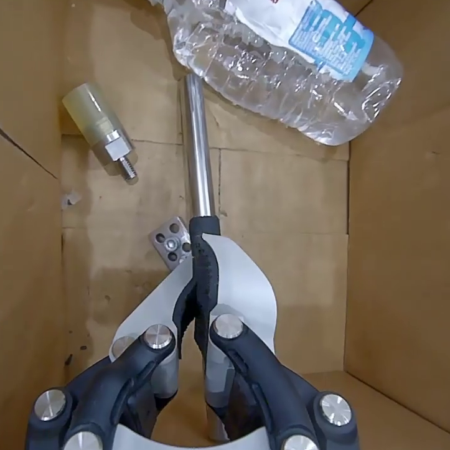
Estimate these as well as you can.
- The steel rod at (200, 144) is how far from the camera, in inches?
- 7.6 inches.
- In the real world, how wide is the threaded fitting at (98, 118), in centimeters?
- 2.3 centimeters.
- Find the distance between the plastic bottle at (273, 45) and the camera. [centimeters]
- 17.0 centimeters.
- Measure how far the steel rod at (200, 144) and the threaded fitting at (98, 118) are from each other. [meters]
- 0.063 meters.
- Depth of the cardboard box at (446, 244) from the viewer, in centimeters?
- 16.0 centimeters.
